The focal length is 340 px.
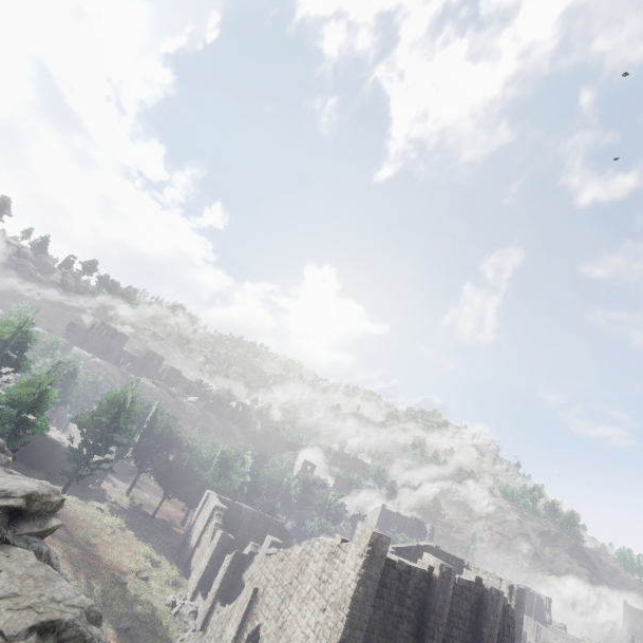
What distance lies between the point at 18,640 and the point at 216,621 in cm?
2598

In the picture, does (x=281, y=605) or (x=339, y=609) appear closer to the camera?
(x=339, y=609)

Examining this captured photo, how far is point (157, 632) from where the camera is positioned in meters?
23.5

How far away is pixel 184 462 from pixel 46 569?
44.4m

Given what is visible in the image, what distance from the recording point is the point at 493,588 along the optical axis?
65.1ft

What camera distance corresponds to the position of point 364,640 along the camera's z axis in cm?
1626

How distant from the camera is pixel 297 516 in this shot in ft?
220

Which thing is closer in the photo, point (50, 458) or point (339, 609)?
point (339, 609)

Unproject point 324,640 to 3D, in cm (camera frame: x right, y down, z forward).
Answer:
(14, 1497, 1598)

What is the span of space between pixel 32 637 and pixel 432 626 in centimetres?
1924

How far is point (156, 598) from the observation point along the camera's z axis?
27.0 meters

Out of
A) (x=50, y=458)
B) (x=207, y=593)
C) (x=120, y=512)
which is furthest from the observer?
(x=120, y=512)

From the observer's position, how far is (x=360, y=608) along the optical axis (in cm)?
1602

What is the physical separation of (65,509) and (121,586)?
1054 centimetres

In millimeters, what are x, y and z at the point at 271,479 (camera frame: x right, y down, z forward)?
(-10106, 32362, 69036)

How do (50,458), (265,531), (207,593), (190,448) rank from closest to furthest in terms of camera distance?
(207,593), (50,458), (265,531), (190,448)

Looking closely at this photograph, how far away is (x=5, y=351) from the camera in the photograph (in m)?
30.5

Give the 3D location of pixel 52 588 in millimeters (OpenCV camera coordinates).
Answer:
(-5098, 5073, 6474)

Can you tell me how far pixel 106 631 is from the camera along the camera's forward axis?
6894 mm

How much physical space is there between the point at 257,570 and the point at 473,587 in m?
14.2

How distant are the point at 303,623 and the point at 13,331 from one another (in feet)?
110

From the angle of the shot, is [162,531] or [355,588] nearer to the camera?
[355,588]

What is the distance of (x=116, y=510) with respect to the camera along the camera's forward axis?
1538 inches
